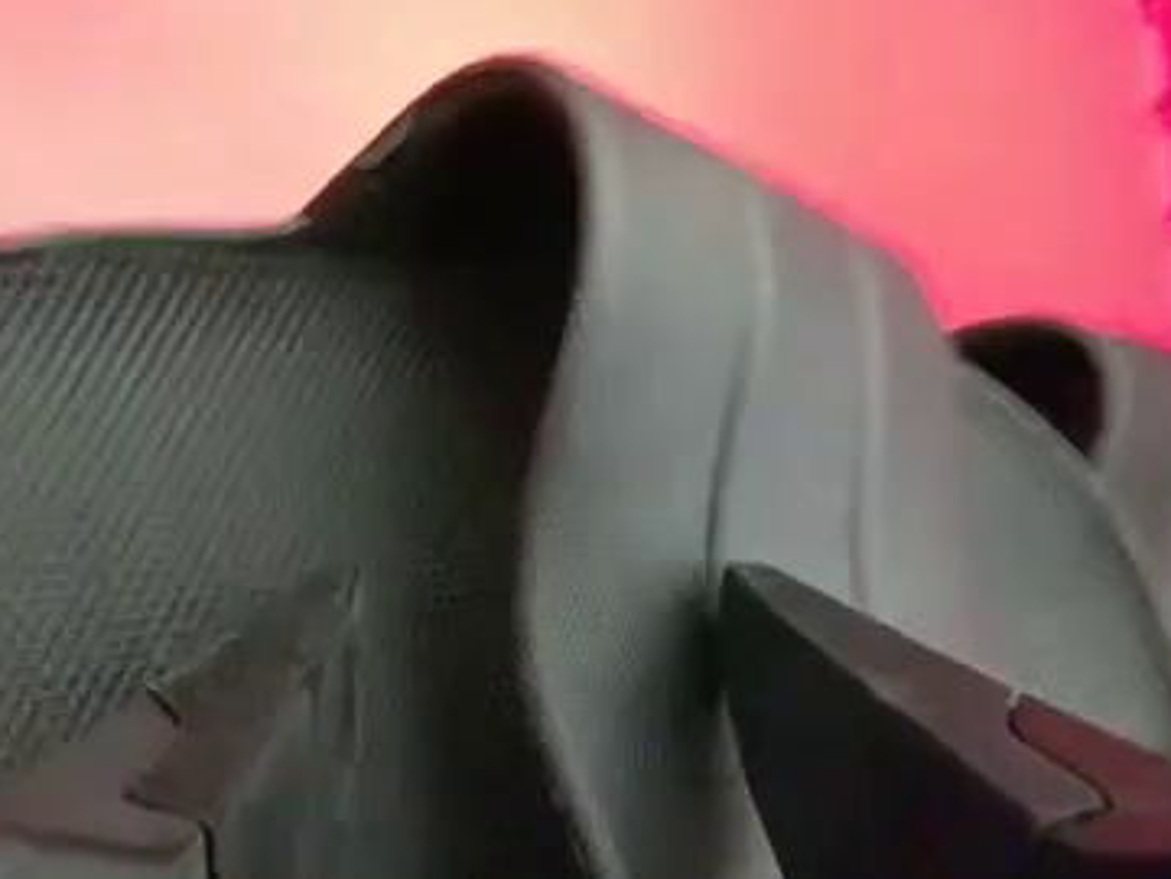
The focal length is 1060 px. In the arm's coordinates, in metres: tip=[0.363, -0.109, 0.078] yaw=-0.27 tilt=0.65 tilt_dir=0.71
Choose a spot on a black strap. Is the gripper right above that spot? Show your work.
Black strap: pixel (694, 450)
Spot straight below the gripper: (537, 600)
Error right in the image ≈ 0.012 m
Error up in the image ≈ 0.015 m
Image right, in the arm's axes = (cos(yaw), sin(yaw)) = (cos(-0.27), sin(-0.27)) = (0.964, -0.267)
Image up, in the arm's axes = (-sin(yaw), cos(yaw)) = (0.267, 0.964)
Move = error right * image right + error up * image up = 0.012 * (0.964, -0.267) + 0.015 * (0.267, 0.964) = (0.016, 0.011) m
New position = tip + move = (0.363, -0.109) + (0.016, 0.011) = (0.379, -0.098) m
Distance to move = sqrt(0.016^2 + 0.011^2) = 0.019 m
Lined up (within 0.02 m)? 0.019 < 0.02, so yes
